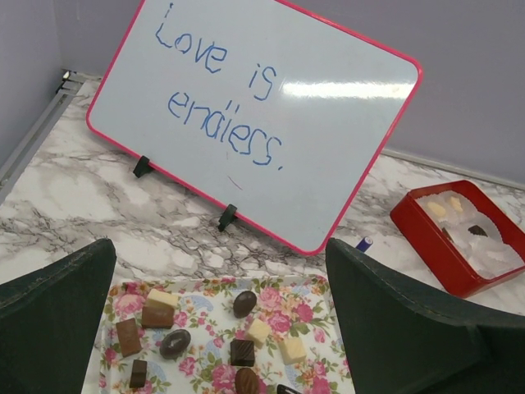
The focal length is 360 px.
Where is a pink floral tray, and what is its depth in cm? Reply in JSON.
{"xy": [294, 307], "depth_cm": 46.8}
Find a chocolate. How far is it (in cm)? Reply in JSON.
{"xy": [246, 300], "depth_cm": 43.4}
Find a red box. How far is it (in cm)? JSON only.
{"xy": [463, 282], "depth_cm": 53.0}
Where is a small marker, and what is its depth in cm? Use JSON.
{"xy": [367, 241], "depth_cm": 50.9}
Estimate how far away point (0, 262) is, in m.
0.413
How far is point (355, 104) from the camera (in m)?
0.478
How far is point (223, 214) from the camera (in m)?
0.507
